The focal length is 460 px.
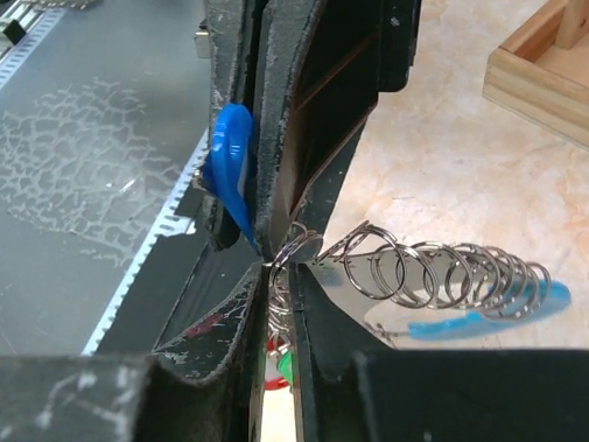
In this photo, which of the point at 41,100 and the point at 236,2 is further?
the point at 41,100

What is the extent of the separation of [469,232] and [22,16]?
72.9cm

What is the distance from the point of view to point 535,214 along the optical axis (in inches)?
15.28

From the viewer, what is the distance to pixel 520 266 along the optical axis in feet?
1.205

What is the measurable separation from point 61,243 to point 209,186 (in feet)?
1.406

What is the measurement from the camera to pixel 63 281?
443 mm

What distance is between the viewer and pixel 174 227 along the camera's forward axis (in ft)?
1.471

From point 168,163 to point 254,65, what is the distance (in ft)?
1.329

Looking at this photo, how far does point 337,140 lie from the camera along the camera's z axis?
0.142 meters

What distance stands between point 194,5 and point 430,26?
0.326 m

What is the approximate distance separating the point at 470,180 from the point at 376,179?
0.085 m

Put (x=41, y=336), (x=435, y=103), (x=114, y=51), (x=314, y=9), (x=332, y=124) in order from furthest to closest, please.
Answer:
1. (x=114, y=51)
2. (x=435, y=103)
3. (x=41, y=336)
4. (x=332, y=124)
5. (x=314, y=9)

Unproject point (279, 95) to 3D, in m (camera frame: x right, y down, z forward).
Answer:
(-0.003, -0.028, 0.102)

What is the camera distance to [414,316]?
363mm

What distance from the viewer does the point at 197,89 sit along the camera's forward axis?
0.540 metres

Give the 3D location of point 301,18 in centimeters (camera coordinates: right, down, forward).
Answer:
(0.2, -4.5, 10.1)

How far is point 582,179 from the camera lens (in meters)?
0.394

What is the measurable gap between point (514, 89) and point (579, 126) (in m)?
0.064

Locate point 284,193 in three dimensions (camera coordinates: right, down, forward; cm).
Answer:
(-0.2, -0.7, 10.8)

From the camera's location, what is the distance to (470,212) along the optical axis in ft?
1.315

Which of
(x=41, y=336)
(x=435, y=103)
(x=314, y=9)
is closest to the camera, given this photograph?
(x=314, y=9)

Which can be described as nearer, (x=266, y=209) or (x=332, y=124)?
(x=266, y=209)

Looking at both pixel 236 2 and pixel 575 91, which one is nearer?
pixel 236 2
